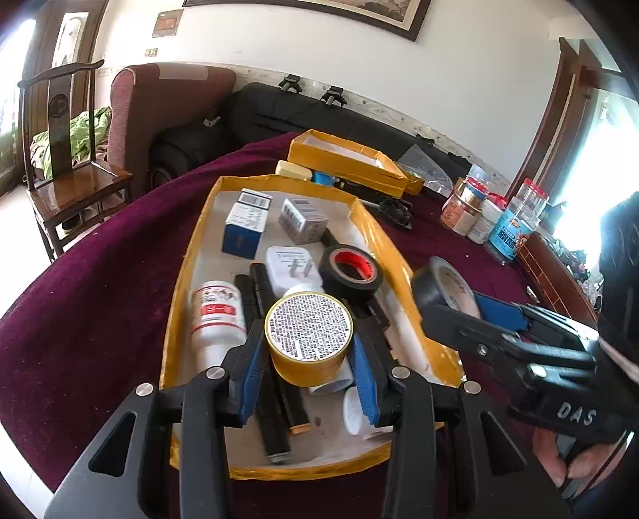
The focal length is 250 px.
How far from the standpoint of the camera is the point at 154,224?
21.7 cm

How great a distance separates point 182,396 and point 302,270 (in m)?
0.149

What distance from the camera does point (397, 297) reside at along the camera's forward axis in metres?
0.229

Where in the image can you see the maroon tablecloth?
(88, 300)

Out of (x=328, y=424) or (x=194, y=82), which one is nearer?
(x=328, y=424)

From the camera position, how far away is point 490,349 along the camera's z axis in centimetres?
8.0

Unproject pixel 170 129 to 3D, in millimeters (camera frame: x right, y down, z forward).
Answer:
(-766, -751, 1088)

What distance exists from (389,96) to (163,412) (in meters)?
1.889

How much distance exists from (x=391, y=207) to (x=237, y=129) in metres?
1.412

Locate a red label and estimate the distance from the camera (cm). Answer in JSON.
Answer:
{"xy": [218, 309], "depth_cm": 14.0}

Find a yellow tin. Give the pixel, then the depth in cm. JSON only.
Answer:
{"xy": [307, 340], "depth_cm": 10.2}

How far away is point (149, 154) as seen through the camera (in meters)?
1.057

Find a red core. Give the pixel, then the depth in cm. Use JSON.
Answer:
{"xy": [351, 269], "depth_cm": 23.5}

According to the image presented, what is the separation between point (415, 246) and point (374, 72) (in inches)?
63.13

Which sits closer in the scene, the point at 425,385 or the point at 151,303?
the point at 425,385

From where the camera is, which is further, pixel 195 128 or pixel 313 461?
pixel 195 128

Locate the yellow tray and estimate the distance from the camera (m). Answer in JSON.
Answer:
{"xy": [182, 280], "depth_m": 0.144}

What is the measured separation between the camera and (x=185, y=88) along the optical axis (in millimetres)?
1000

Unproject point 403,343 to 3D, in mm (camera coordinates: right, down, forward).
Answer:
(89, 74, 205)

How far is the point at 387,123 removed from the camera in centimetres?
149.1

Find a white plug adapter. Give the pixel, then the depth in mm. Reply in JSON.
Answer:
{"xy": [293, 269], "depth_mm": 204}

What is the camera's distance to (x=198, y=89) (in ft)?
3.608

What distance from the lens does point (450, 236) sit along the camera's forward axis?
482 mm
